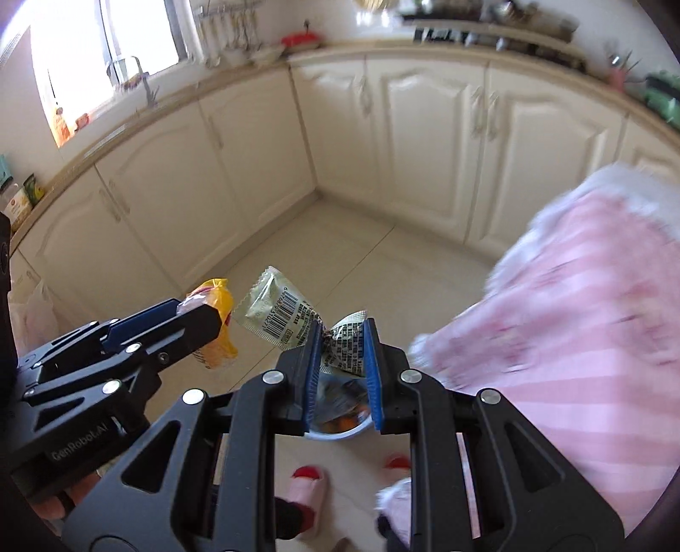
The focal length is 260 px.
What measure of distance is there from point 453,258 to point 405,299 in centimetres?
28.9

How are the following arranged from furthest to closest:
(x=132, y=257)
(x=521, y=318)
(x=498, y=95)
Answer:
(x=132, y=257) > (x=498, y=95) > (x=521, y=318)

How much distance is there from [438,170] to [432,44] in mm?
436

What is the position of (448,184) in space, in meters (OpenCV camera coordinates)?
(0.370, -0.268, 0.832)

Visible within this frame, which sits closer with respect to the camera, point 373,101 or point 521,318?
point 521,318

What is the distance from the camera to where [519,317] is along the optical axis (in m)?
0.15

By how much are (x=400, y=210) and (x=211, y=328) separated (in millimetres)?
1045

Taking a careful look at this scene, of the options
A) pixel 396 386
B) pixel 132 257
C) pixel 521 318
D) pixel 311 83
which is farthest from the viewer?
pixel 311 83

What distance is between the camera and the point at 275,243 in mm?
1247

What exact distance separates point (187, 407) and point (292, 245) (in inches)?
46.34

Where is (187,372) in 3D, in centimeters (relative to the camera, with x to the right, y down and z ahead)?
(-59.3, 42.7, 81.7)

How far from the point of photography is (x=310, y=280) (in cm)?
105.3

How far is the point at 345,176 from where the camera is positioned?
3.834ft

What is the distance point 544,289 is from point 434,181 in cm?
81.9

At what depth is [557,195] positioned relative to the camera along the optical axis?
555 mm

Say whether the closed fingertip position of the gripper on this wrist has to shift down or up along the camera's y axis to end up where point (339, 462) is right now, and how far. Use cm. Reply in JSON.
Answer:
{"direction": "down", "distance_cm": 52.2}

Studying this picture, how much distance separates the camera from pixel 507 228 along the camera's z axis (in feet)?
2.50

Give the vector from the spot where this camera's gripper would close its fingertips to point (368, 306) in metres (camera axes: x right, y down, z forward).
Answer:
(0.093, 0.123, 0.798)

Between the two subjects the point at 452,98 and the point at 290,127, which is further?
the point at 290,127

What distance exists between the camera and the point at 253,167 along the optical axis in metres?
1.03

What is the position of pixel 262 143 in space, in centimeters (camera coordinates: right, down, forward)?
(-33.7, -50.6, 100.7)

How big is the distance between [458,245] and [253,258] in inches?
36.12

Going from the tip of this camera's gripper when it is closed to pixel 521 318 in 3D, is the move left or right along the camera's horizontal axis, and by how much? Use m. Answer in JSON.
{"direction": "right", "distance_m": 0.126}

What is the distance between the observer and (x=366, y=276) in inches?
40.36

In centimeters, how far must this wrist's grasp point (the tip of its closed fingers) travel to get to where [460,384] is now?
23.2

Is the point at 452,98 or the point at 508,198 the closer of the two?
the point at 452,98

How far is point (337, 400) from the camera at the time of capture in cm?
66.9
